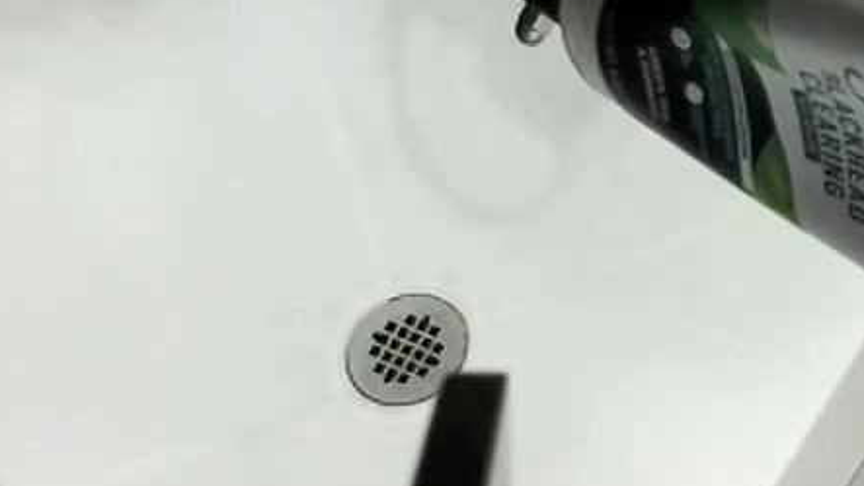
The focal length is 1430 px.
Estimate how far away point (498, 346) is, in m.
1.39
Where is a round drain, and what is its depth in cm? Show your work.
Pixel: (412, 332)
Opposite edges: (360, 394), (450, 304)
Size in the image = √((450 − 360)² + (394 − 304)²) = 127 px
Actual size ≈ 11.8 cm
Distance from the camera = focal length × actual size ÷ size in the image = 1430 × 11.8 ÷ 127 = 132.9 cm
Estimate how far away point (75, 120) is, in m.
1.10
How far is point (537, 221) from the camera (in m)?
1.35
